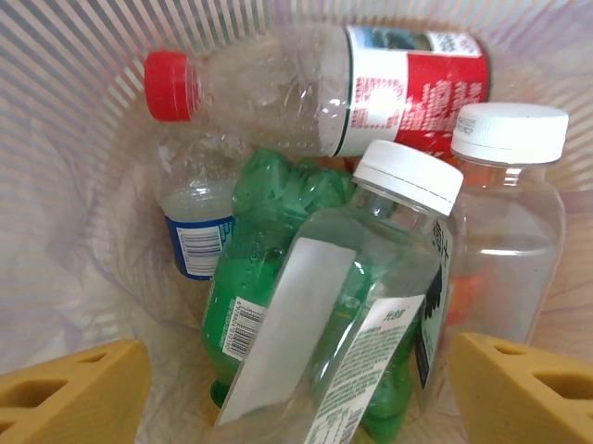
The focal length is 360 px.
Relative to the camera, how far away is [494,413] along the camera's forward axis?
0.074 meters

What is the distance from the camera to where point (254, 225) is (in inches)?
6.77

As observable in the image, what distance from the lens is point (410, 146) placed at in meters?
0.171

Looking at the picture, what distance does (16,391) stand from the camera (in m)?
0.070

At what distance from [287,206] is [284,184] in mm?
11

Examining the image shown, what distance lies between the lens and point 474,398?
3.22 inches

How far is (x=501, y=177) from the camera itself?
0.474 feet

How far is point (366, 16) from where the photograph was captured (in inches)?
7.33

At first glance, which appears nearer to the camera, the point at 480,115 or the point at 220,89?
the point at 480,115

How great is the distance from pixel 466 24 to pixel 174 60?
14.8 cm

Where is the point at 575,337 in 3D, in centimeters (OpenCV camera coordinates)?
(15.3, 6.4, 19.3)

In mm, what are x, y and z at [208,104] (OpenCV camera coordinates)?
(-40, -55, 173)

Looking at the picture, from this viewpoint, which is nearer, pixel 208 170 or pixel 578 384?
pixel 578 384

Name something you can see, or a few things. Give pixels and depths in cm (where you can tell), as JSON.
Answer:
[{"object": "green bottle", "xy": [278, 240], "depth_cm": 16.6}, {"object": "white-capped clear bottle", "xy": [352, 324]}, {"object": "red-labelled bottle", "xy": [371, 87], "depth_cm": 15.7}]

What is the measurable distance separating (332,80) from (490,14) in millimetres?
93

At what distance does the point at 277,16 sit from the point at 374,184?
10.7 centimetres

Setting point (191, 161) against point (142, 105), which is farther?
point (191, 161)

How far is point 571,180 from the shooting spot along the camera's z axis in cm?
19.8
